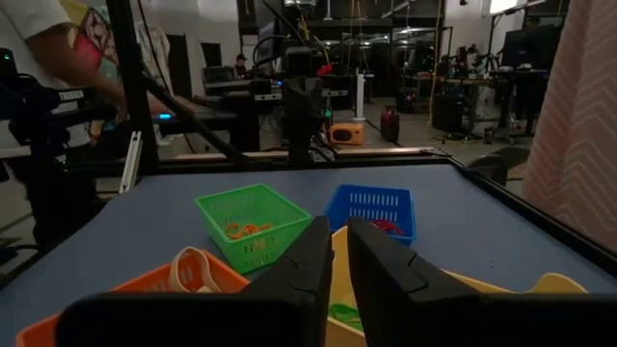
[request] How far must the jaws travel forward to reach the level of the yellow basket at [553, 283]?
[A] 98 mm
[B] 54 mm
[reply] A
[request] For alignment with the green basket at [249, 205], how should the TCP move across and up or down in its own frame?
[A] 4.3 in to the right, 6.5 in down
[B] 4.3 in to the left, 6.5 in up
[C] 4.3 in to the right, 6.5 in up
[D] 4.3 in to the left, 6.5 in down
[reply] D
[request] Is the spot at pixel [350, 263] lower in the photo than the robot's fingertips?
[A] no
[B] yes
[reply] B
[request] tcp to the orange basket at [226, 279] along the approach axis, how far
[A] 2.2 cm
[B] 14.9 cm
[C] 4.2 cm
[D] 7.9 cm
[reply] B
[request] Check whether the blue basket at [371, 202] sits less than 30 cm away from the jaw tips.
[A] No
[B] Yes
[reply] A
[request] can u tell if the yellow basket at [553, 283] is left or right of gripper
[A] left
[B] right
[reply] B
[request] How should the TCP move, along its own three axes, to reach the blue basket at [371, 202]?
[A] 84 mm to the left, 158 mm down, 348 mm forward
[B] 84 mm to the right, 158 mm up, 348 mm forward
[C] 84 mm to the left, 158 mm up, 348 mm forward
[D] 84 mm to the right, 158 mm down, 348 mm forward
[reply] D
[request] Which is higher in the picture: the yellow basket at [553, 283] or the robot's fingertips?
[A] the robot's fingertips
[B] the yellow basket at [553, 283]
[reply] A
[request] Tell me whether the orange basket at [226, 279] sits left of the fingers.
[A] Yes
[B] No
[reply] A
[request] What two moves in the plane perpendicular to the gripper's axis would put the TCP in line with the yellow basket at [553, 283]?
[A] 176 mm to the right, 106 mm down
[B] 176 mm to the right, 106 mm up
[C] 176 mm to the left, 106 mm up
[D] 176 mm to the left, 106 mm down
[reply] A
